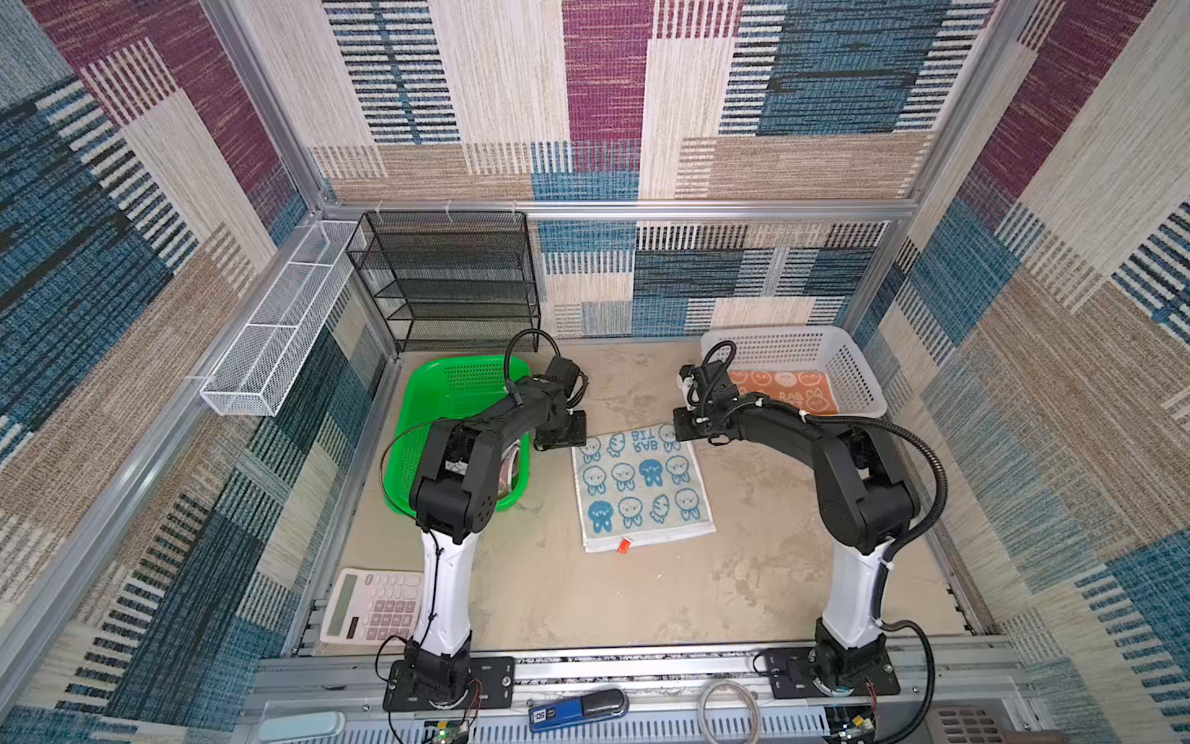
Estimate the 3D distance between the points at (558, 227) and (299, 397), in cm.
61.5
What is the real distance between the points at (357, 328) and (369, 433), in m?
0.25
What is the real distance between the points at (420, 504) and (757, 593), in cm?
60.6
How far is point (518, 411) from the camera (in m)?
0.67
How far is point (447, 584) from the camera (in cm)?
60.3
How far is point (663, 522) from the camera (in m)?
0.91
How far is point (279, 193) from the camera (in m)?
0.85
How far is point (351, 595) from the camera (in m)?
0.81
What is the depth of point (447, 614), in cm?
61.9
